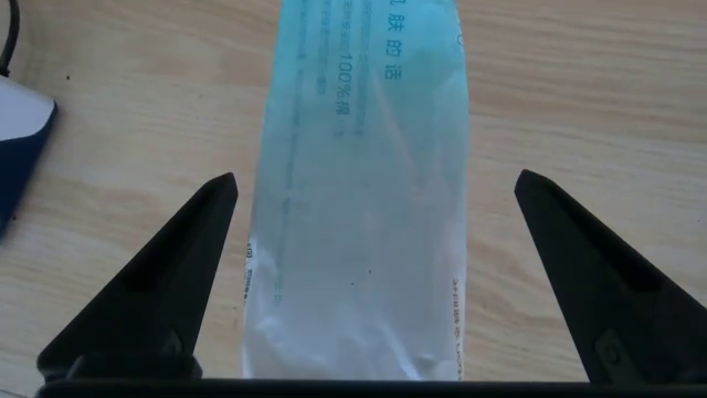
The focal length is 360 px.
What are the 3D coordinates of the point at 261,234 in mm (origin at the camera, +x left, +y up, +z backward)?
(28, -11, -111)

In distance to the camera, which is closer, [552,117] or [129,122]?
[552,117]

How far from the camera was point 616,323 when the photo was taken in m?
0.078

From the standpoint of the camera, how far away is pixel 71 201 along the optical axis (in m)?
0.234

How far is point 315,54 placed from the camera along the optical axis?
11.9 cm

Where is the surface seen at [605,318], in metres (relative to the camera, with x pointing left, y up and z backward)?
(-0.056, -0.026, -0.081)

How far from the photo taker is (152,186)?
0.747 ft

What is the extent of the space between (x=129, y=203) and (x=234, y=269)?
83 millimetres

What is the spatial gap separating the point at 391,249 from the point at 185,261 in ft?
0.182

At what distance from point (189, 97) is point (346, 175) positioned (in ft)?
0.568

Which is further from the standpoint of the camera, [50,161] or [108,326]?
[50,161]

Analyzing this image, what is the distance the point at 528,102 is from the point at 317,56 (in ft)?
0.465

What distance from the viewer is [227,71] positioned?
237mm

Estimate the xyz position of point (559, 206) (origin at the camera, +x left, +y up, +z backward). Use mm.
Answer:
(-56, -1, -98)

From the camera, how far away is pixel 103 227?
0.744 feet

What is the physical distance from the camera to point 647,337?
0.228 ft

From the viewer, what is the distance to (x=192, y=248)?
0.086 meters

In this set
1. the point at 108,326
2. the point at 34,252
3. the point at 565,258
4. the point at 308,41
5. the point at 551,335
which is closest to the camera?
the point at 108,326

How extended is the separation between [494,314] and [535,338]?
23mm

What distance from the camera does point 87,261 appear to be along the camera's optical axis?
8.80 inches

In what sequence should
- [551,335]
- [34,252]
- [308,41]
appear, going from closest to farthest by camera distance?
[308,41], [551,335], [34,252]

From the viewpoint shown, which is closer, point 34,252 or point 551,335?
point 551,335
